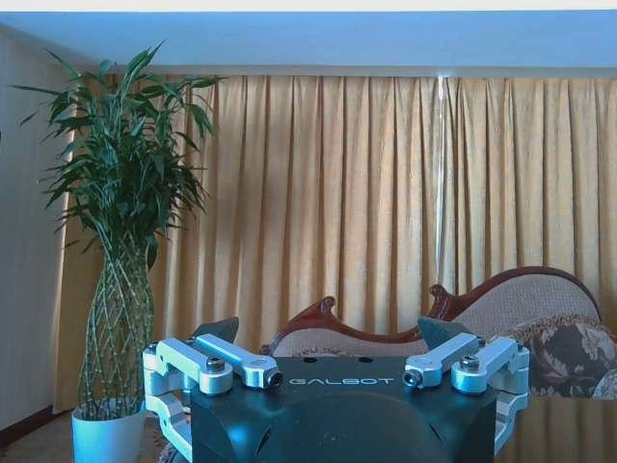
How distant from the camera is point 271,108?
2.609m

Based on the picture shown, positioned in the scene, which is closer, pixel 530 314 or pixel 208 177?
pixel 530 314

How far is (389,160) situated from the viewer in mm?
2544

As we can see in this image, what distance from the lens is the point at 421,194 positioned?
250.6cm

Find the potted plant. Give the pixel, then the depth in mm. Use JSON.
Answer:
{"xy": [120, 260], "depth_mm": 1839}

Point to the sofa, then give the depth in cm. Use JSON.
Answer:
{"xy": [501, 319], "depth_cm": 183.7}

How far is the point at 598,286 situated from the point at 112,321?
2887 millimetres

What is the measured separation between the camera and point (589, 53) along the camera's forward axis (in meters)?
2.130

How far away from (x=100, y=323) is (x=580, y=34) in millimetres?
2812

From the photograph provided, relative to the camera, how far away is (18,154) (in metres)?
2.186

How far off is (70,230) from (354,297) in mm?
1963

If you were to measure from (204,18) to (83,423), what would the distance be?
2002 millimetres

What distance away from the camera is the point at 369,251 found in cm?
250.4

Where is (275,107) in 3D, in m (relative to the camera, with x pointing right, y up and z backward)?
(-0.240, 0.889, -2.609)

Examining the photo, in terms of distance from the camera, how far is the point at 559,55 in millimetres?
2164

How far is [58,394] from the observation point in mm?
2491

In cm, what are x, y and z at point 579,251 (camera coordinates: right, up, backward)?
(176.7, -9.5, -246.6)

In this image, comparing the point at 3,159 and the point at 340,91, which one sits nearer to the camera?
the point at 3,159
